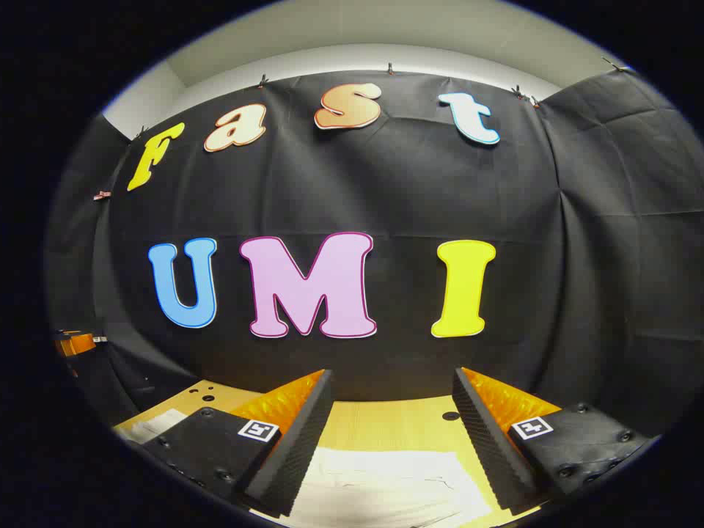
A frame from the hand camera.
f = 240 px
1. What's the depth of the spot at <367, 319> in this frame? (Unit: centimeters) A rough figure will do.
roughly 64cm
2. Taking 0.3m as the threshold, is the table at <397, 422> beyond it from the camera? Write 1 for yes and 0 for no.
1
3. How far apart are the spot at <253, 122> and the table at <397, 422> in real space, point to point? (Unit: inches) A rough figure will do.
roughly 48in
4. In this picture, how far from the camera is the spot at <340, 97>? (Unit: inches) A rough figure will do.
roughly 24in
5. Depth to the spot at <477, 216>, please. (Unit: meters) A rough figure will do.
roughly 0.61m
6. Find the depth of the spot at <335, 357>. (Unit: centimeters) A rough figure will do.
roughly 65cm
